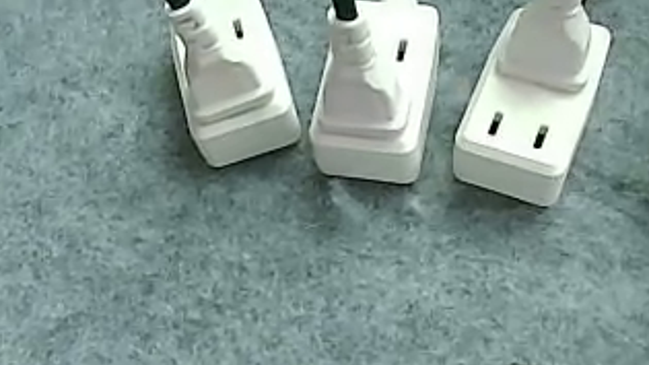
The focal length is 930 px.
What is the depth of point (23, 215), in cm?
28.3
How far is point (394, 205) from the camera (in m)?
0.259
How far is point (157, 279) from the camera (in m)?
0.266
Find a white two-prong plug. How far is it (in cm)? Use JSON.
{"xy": [235, 93], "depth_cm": 25.0}
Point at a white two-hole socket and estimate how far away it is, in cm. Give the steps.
Location: (520, 130)
Endpoints: (477, 85), (586, 121)
Span in pixels = sqrt((586 - 477)^2 + (121 - 85)^2) = 115 px
Real span ≈ 2.9 cm
Distance = focal length * real span / span in pixels = 930 * 2.9 / 115 = 23.5 cm
